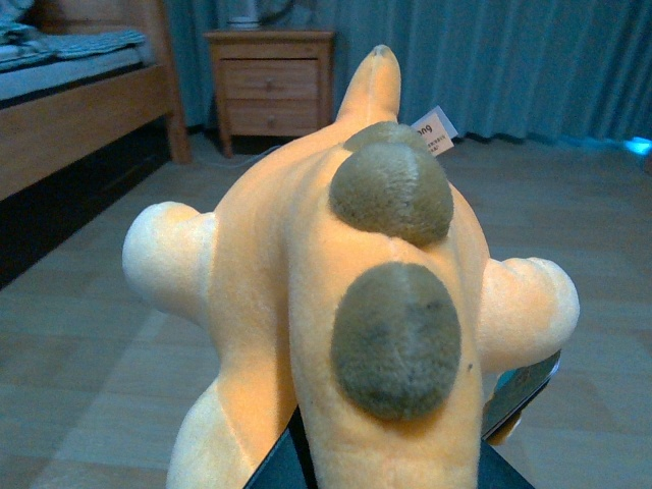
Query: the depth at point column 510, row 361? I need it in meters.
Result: 0.134 meters
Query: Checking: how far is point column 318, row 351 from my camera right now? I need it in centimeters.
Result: 6.4 centimeters
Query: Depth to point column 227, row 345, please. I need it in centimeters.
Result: 12.3 centimeters
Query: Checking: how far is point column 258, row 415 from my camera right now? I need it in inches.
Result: 4.5 inches
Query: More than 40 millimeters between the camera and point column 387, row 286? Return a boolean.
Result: True
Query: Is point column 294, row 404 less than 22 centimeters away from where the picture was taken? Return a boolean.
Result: True
